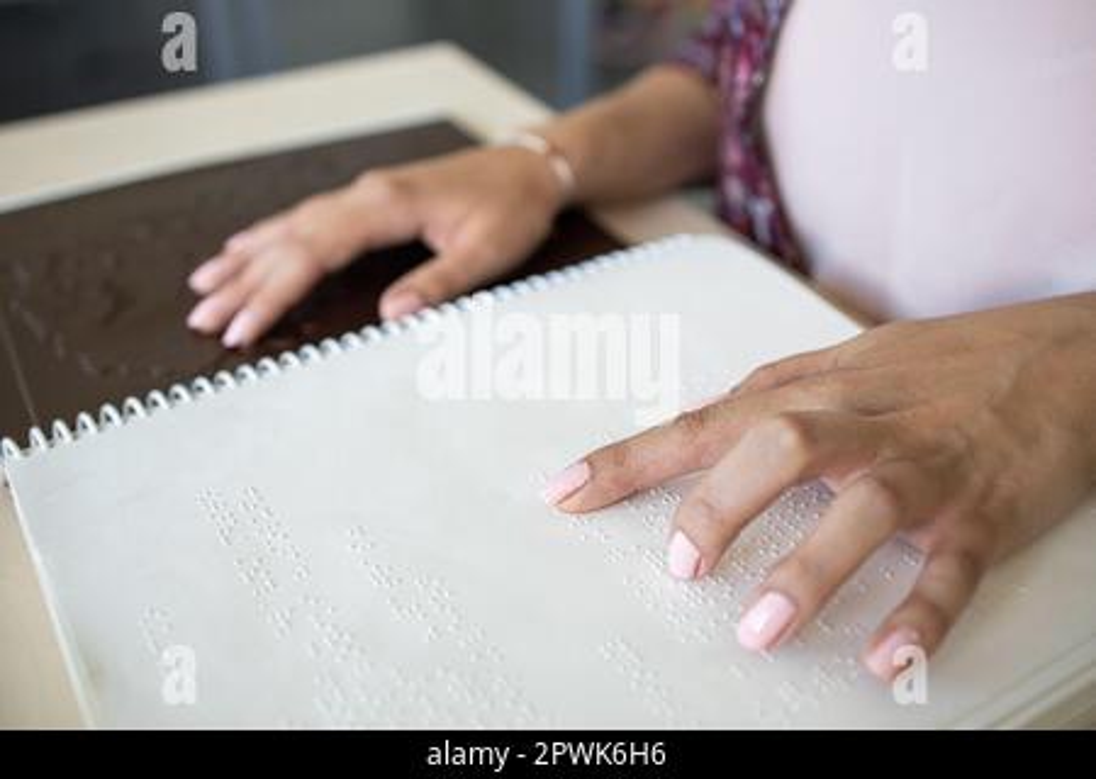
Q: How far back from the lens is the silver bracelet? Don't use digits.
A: One hundred five centimetres.
